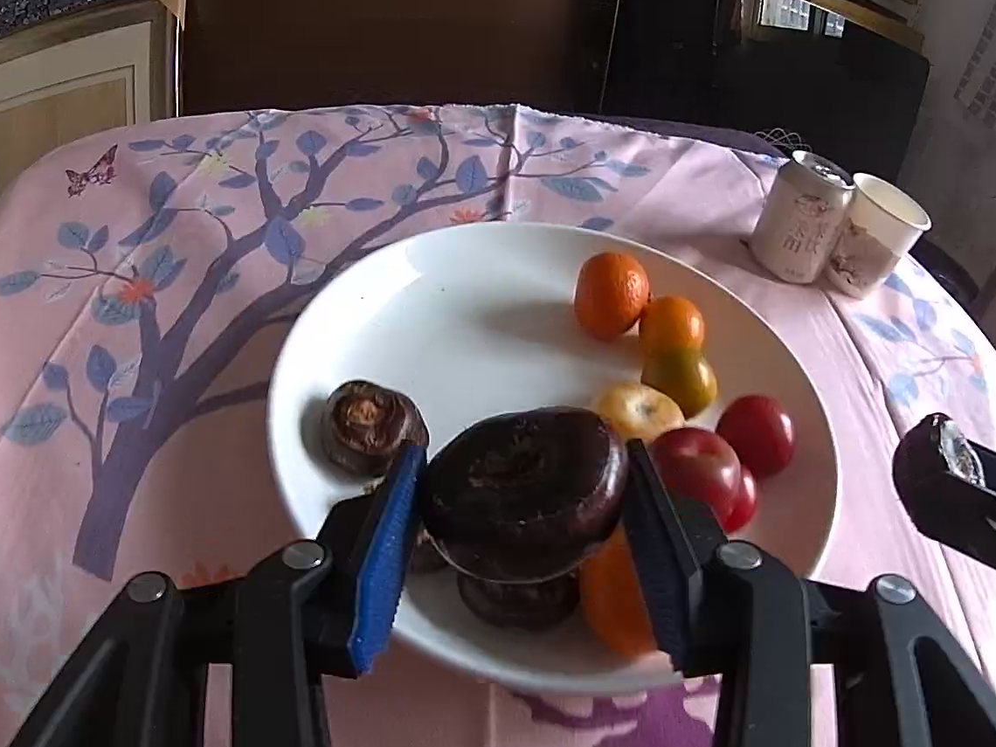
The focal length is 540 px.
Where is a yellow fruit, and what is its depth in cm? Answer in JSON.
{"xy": [684, 375], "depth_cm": 23.8}
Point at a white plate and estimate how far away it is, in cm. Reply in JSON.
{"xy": [461, 320], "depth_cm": 28.6}
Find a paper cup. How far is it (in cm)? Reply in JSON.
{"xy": [883, 225], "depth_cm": 32.8}
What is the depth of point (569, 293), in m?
0.31
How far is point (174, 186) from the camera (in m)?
0.35
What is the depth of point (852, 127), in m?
1.14
